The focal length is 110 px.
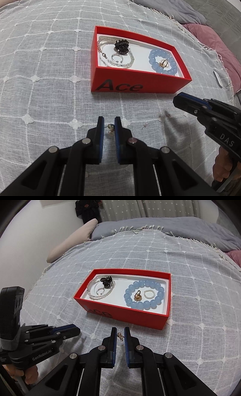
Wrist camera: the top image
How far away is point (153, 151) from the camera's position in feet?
0.237

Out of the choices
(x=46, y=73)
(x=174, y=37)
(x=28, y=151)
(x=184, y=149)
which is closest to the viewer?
(x=28, y=151)

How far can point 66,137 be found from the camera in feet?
0.395

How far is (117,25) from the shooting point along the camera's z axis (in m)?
0.259

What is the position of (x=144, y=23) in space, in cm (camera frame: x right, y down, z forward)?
(9.4, -26.9, 32.0)

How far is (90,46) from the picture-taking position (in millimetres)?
193

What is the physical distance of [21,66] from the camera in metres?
0.127

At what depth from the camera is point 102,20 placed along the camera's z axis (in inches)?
9.83

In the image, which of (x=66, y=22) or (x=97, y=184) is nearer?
(x=97, y=184)

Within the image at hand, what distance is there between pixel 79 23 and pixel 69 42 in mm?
90

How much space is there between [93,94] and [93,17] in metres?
0.247

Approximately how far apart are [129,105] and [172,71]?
105 mm

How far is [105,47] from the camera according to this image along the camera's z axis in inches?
6.03

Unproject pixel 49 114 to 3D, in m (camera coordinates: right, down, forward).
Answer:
(-0.096, 0.024, 0.123)

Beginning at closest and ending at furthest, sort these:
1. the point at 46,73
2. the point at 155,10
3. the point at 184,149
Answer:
the point at 46,73
the point at 184,149
the point at 155,10

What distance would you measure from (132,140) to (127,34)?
16.9cm

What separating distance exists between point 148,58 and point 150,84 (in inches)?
1.95

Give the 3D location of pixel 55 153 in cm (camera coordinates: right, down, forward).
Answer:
(-4.4, 4.0, 5.9)

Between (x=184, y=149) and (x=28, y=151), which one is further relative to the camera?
(x=184, y=149)

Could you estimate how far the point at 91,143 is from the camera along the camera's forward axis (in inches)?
2.99

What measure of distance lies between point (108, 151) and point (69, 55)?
0.171 m

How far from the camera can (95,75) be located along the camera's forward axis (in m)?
0.120

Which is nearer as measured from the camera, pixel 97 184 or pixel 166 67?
pixel 97 184
